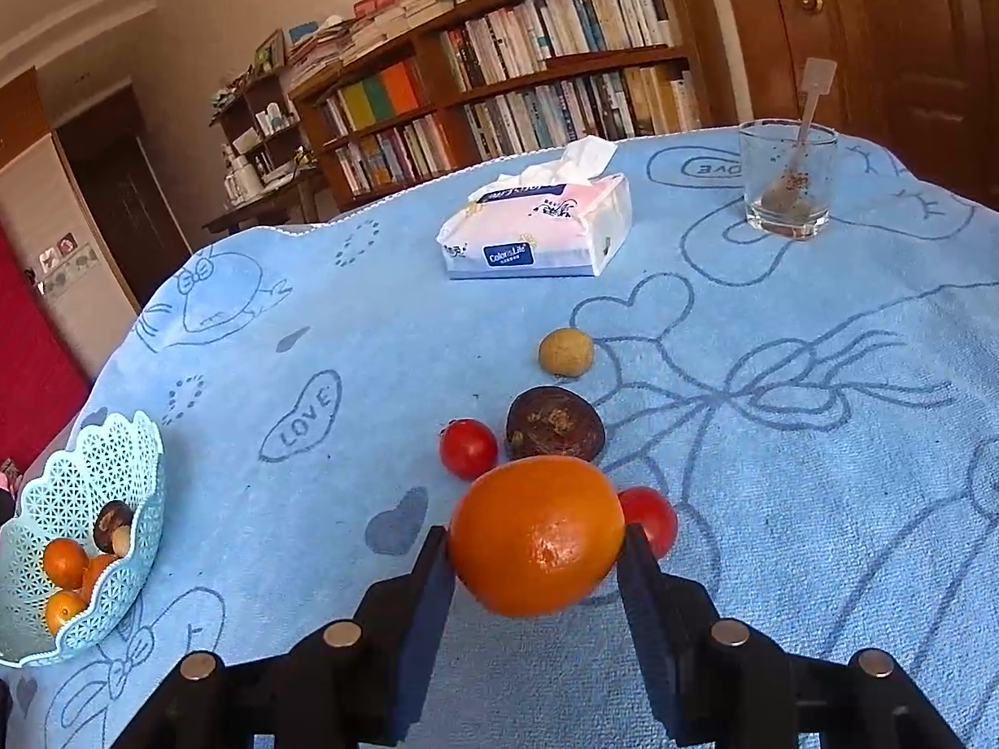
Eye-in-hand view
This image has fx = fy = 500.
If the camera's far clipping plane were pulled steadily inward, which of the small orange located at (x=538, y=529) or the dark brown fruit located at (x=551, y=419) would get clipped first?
the dark brown fruit
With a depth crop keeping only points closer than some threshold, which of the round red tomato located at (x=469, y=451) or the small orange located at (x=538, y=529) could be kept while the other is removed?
the small orange
